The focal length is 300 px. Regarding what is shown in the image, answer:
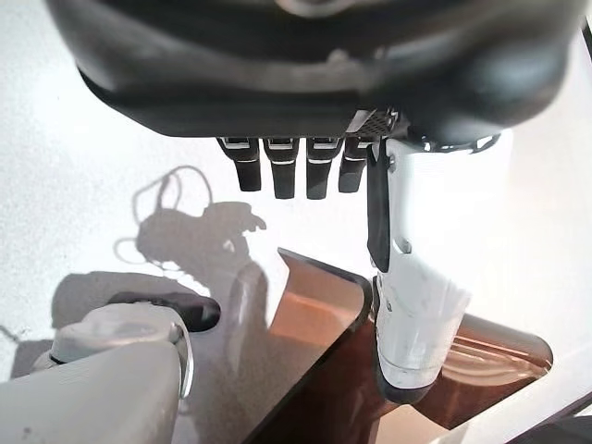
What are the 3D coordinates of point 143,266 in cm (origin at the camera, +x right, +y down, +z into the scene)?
(-27.6, 8.8, 51.3)

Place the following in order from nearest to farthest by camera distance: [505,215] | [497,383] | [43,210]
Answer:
1. [497,383]
2. [43,210]
3. [505,215]

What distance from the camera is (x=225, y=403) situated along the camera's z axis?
20.98 inches

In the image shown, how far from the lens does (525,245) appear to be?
0.898 metres

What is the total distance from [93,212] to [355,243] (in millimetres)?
515

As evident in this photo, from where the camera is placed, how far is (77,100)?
1.701 ft

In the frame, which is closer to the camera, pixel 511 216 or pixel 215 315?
pixel 215 315

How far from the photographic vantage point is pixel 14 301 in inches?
17.62

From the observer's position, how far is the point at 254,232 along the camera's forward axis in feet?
1.951

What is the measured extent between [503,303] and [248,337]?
719 millimetres

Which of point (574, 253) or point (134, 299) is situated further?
point (574, 253)

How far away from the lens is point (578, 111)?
1.143 metres

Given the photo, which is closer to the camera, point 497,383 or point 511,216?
point 497,383

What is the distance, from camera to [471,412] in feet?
1.238

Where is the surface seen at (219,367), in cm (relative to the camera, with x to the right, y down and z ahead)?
(-15.1, 27.6, 53.7)

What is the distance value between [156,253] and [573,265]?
1247 mm

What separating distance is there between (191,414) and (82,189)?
1.407 feet

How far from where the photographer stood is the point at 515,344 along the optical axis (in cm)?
31.7

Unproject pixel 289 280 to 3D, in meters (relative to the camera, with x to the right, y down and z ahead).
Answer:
(-0.028, 0.133, 0.606)

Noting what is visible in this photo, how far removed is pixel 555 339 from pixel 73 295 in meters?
1.224

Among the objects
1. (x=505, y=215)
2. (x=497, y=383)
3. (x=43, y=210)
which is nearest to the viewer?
(x=497, y=383)

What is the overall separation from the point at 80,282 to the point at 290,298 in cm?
36.2

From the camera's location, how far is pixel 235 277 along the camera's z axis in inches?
22.38
